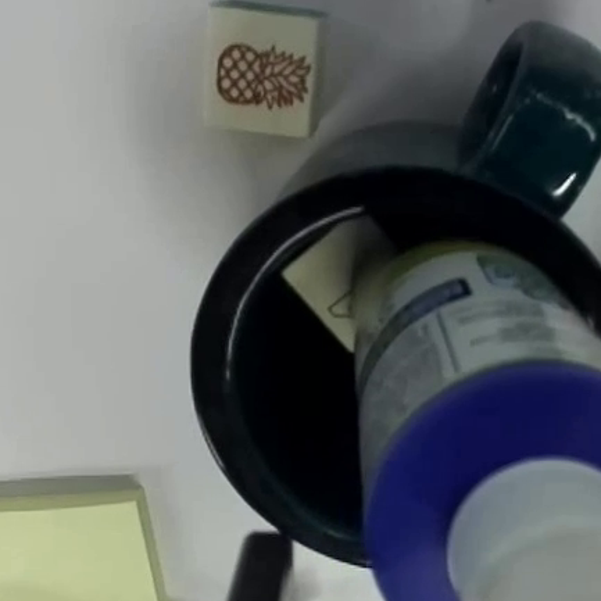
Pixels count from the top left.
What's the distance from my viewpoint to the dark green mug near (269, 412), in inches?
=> 10.3
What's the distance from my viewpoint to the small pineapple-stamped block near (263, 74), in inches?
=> 10.6
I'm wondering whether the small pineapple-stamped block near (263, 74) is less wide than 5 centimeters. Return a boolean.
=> true
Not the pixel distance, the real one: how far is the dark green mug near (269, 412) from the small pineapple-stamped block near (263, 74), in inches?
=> 3.6
